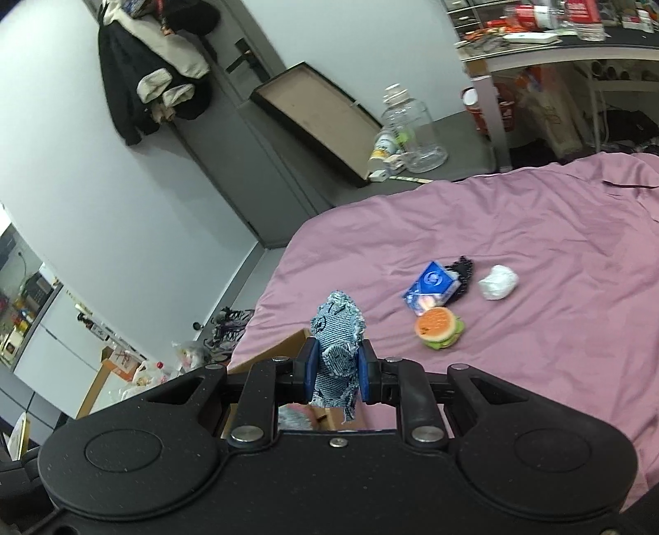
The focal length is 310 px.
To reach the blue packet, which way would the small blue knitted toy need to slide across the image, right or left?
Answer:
Right
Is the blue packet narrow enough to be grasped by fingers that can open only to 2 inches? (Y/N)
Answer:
N
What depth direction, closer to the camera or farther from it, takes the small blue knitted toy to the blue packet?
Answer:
Farther
